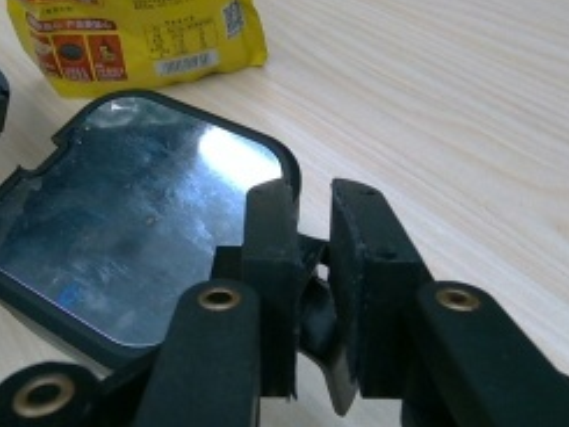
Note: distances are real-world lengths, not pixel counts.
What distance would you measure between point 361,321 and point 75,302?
7.2 cm

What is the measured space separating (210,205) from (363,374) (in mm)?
65

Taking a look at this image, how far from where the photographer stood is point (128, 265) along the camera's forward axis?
4.83 inches

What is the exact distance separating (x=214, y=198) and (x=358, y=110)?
158 millimetres

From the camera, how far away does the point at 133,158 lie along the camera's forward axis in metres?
0.139

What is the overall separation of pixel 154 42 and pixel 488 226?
183 mm

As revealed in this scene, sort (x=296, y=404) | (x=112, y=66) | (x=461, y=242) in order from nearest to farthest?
(x=296, y=404), (x=461, y=242), (x=112, y=66)

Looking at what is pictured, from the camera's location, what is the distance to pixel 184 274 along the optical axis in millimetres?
114

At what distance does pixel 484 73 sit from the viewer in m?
0.287

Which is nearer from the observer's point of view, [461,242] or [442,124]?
[461,242]

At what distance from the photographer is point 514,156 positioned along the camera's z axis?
0.252 metres

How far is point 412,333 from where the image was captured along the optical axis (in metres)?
0.074

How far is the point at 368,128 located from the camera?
0.865ft

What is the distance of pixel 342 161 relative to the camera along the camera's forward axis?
25.2 centimetres

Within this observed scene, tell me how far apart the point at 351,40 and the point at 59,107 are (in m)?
0.175

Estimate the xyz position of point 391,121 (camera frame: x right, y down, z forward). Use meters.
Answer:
(0.056, -0.049, 0.266)

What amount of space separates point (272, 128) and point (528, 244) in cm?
13.3

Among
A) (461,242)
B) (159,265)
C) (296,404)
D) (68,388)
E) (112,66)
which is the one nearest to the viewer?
(68,388)

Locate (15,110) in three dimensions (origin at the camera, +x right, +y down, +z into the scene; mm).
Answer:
(-151, -58, 274)

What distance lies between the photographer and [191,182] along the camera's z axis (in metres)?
0.135

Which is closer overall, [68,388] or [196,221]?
[68,388]

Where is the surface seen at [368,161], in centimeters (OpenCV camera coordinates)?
(4.1, -2.6, 25.2)

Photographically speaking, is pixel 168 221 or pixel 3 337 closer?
pixel 168 221
